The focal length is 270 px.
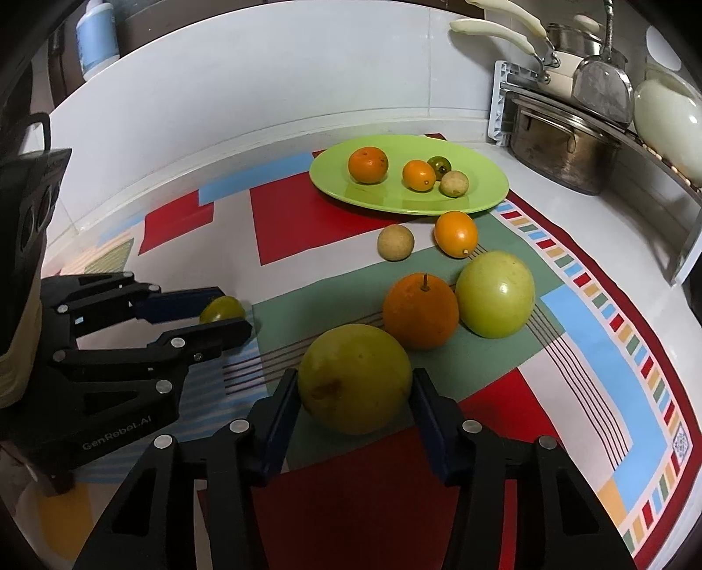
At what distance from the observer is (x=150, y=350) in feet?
0.294

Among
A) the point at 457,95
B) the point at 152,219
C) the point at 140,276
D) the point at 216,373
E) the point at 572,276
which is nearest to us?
the point at 216,373

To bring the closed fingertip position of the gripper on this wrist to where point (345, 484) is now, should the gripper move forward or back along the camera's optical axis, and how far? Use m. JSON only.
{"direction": "back", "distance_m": 0.026}

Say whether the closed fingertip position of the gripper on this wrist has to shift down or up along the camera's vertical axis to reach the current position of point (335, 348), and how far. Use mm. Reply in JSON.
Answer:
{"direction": "up", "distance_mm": 19}

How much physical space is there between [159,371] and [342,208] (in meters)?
0.207

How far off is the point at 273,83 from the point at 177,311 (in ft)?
0.996

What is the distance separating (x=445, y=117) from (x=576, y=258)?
0.317 metres

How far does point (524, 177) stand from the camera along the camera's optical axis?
0.299m

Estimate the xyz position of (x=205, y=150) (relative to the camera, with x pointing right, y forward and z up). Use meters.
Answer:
(-0.198, 0.277, 0.201)

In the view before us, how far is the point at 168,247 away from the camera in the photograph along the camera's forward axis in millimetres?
236

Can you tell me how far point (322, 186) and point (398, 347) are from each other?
0.621 feet

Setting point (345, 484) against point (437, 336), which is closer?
point (345, 484)

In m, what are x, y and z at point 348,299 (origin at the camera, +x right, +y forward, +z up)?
(-0.004, 0.174, 0.001)

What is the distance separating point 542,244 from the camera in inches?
7.88

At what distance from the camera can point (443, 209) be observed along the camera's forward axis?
0.204m

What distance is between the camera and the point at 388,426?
0.121 meters

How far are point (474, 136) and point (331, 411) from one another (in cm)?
49.8

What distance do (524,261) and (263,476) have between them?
0.223m

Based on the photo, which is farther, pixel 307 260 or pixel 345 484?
pixel 307 260

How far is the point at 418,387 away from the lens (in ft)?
0.331

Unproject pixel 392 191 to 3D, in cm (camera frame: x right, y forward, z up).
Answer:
(3.8, 25.3, 11.0)

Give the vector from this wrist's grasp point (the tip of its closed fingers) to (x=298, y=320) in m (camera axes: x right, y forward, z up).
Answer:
(-0.036, 0.036, 0.024)

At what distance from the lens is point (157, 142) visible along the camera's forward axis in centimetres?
23.5

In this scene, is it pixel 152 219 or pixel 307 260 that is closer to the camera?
pixel 307 260

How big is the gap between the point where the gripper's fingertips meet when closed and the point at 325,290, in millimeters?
71

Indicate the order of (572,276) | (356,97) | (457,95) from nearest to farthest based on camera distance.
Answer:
(572,276)
(356,97)
(457,95)

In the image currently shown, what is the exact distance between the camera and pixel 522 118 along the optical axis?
0.919 ft
